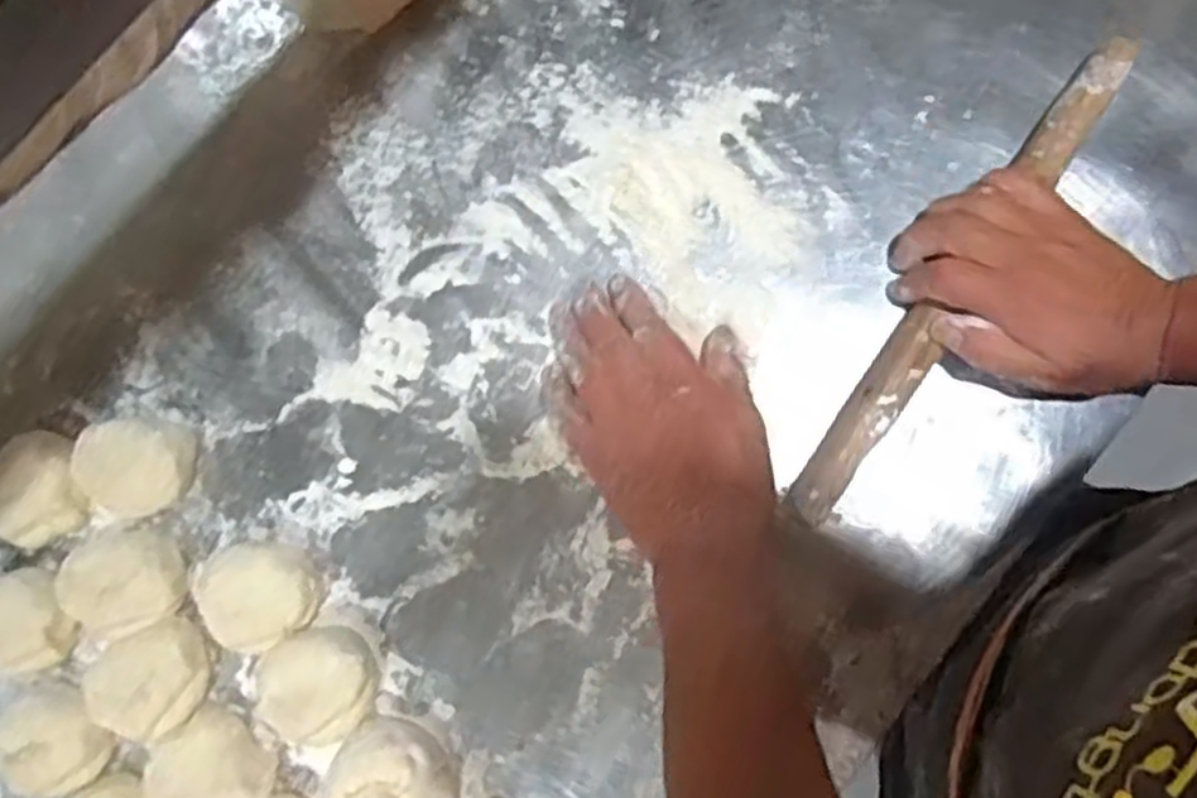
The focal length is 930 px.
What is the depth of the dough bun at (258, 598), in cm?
49.6
